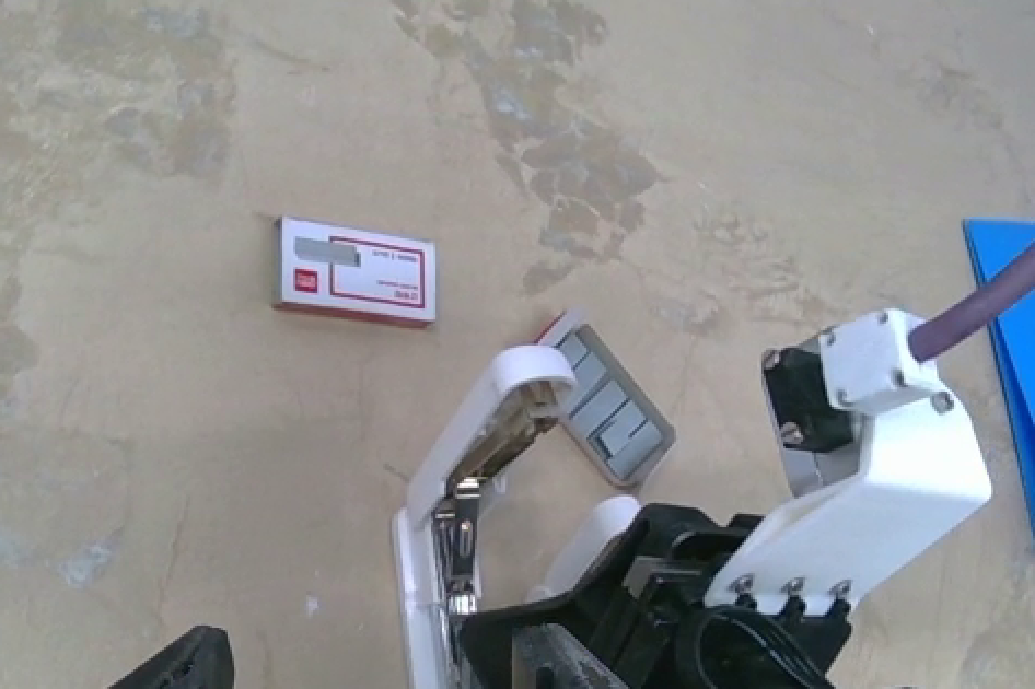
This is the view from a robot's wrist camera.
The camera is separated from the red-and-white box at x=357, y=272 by 0.39 meters.
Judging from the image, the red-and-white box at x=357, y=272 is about 0.07 meters long.
